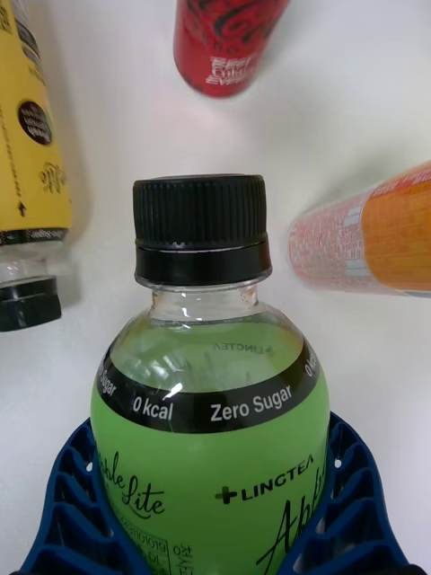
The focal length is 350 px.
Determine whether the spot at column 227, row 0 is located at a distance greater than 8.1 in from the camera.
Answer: nope
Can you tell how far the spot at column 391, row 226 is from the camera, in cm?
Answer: ~12.4 cm
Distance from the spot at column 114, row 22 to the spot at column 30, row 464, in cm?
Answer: ~26.7 cm
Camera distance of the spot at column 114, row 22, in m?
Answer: ~0.206 m
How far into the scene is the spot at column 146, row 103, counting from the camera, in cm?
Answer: ~21.1 cm
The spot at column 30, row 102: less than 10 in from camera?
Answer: yep
